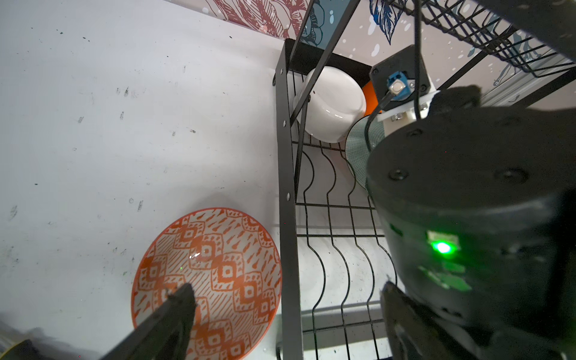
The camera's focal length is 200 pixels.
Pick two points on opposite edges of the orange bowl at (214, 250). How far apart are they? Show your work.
Actual size ≈ 11.8 cm
Edge pixels: (151, 245), (271, 322)
Size in pixels = sqrt((271 - 151)^2 + (322 - 245)^2) = 143 px
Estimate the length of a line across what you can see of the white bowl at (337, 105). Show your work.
Actual size ≈ 11.3 cm
Edge pixels: (317, 139), (351, 77)
Size in pixels = sqrt((351 - 317)^2 + (139 - 77)^2) = 71 px
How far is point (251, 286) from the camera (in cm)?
21.2
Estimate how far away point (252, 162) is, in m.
0.29
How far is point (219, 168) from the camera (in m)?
0.27
